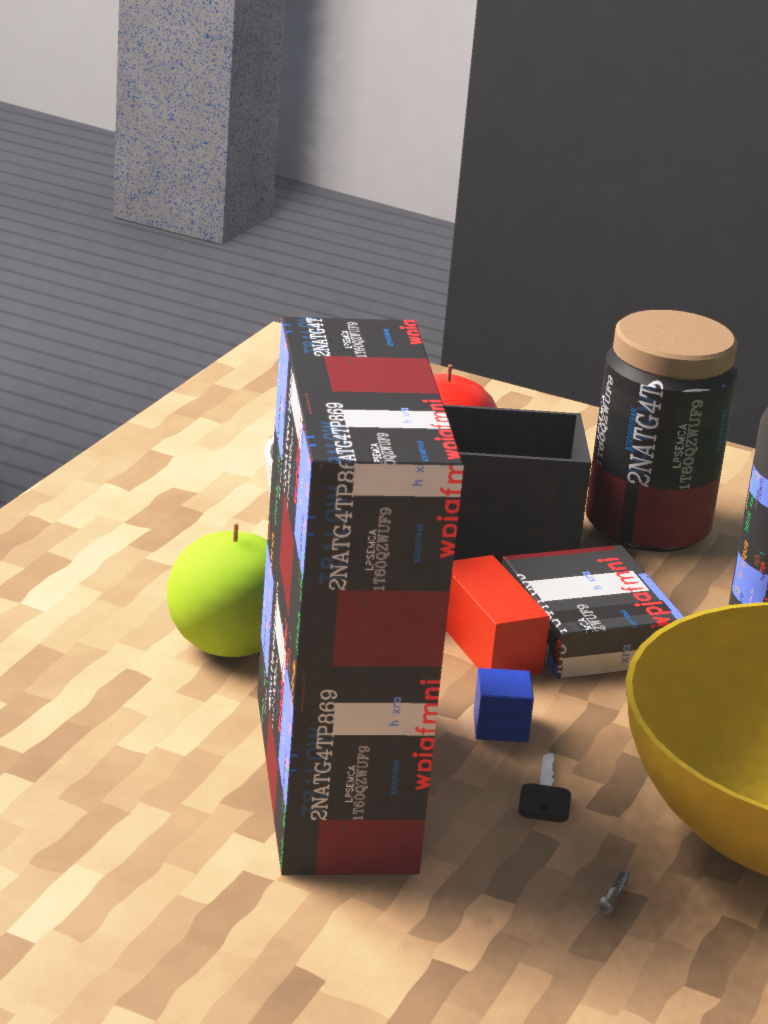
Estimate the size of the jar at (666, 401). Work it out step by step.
Actual size ≈ 14.1 cm
Edge pixels: (645, 550), (679, 311)
Apparent size = √((679 − 645)² + (550 − 311)²) = 241 px
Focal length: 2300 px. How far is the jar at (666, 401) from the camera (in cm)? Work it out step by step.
Distance from the camera = focal length × actual size ÷ apparent size = 2300 × 14.1 ÷ 241 = 134.6 cm
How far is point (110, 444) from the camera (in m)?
1.418
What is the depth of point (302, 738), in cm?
100.8
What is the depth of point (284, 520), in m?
1.051
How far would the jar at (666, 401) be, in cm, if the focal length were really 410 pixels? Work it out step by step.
Distance from the camera = focal length × actual size ÷ apparent size = 410 × 14.1 ÷ 241 = 24.0 cm
